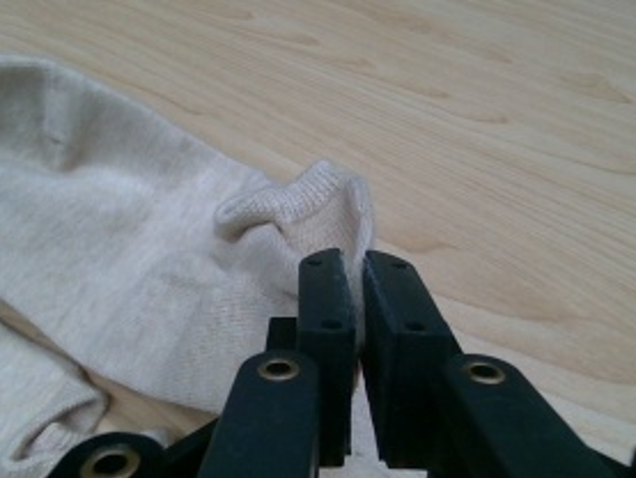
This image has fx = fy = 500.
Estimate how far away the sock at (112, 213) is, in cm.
15.9
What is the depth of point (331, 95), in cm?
25.5
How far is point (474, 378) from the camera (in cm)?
6.8
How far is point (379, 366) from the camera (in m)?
0.080
